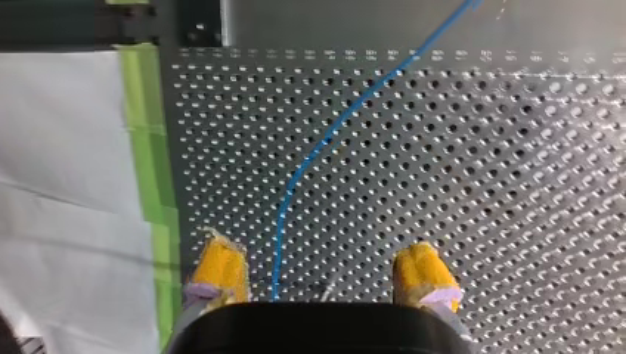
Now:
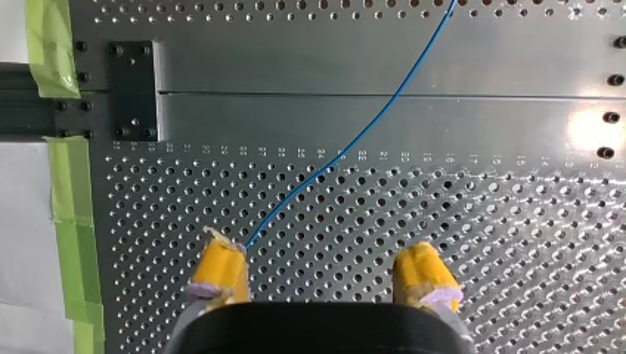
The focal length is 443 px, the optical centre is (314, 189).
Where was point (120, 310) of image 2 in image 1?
[192, 214]
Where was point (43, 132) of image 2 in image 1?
[113, 39]
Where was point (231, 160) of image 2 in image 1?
[297, 65]
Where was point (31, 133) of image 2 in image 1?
[102, 41]
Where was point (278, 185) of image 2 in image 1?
[344, 90]
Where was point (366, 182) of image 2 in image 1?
[440, 85]
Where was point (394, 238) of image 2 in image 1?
[466, 146]
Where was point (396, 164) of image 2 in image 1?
[474, 64]
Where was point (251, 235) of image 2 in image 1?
[317, 143]
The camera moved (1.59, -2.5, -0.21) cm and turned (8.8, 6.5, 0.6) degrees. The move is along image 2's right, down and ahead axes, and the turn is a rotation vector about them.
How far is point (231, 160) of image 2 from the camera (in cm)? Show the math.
Same point in image 1: (297, 65)
Lens distortion: small
Corrected for the turn = (297, 65) rotated by (-8.8, -6.5, -0.6) degrees = (246, 135)
Parallax in y = 135 − 160 = -25 px
Pixels from centre = 135 − 189 = -54 px
Depth = (focal length × move down − pixels from centre × move ahead) / parallax = (443 × (-2.5) − (-54) × (-0.21)) / (-25) = (-1107.5 − 11.34) / (-25) = -1118.84 / (-25) = 44.8 cm
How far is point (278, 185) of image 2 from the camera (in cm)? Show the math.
Same point in image 1: (344, 90)
Lens distortion: small
Corrected for the turn = (344, 90) rotated by (-8.8, -6.5, -0.6) degrees = (293, 160)
Parallax in y = 160 − 185 = -25 px
Pixels from centre = 160 − 189 = -29 px
Depth = (focal length × move down − pixels from centre × move ahead) / parallax = (443 × (-2.5) − (-29) × (-0.21)) / (-25) = (-1107.5 − 6.09) / (-25) = -1113.59 / (-25) = 44.5 cm
